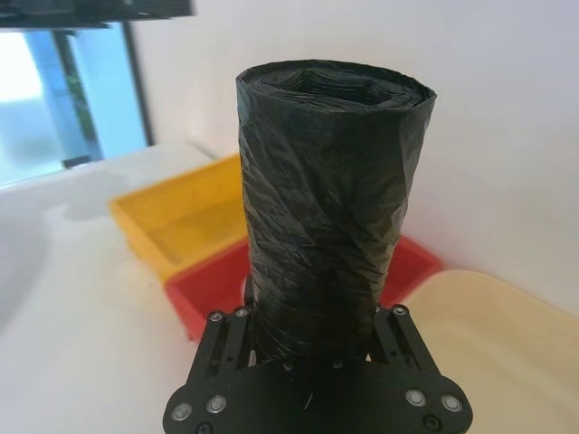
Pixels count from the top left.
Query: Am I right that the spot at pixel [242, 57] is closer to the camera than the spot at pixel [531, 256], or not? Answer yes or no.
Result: no
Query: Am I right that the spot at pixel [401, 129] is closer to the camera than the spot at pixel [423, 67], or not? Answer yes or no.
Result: yes
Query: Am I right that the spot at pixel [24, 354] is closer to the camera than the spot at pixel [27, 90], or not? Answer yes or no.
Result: yes
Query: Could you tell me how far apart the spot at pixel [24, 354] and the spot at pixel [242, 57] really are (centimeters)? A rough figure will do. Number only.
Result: 47
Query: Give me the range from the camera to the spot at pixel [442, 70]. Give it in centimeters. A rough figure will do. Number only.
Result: 33
